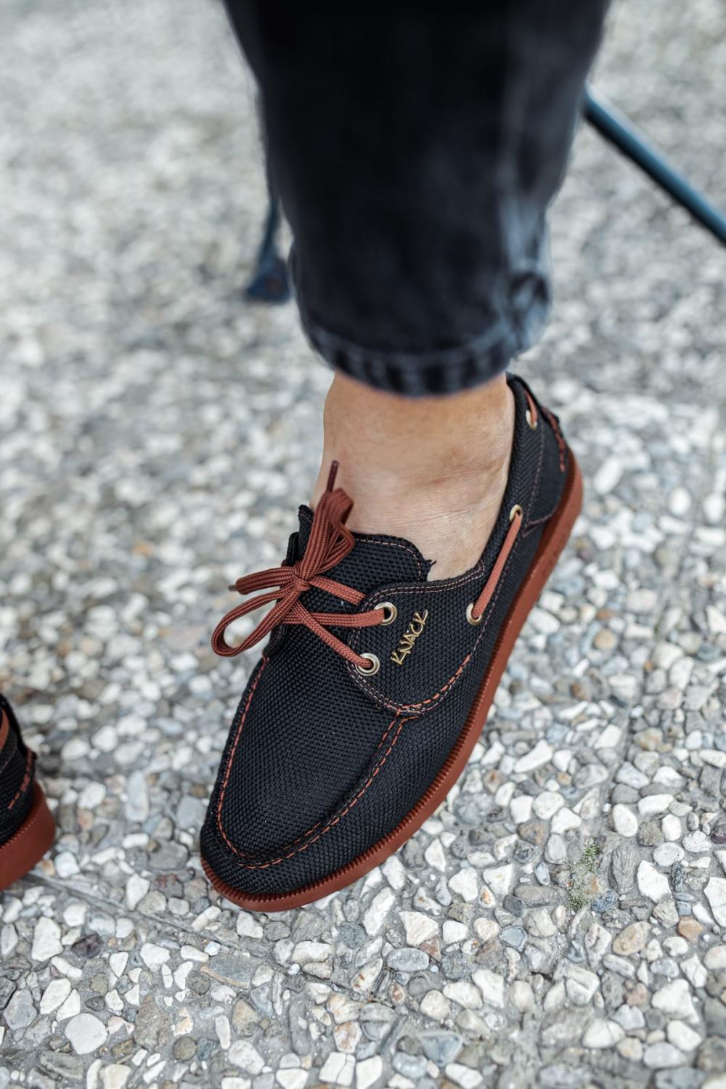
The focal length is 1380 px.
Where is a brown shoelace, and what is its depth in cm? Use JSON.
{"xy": [313, 575], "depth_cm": 60.3}
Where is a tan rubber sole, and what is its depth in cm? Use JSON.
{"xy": [466, 735], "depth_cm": 64.9}
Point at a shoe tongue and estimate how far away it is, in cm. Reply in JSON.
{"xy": [364, 562], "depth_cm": 60.2}
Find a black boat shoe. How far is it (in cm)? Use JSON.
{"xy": [374, 683], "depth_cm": 60.7}
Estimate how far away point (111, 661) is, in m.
0.754
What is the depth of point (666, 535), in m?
0.771
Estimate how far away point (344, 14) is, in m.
0.442
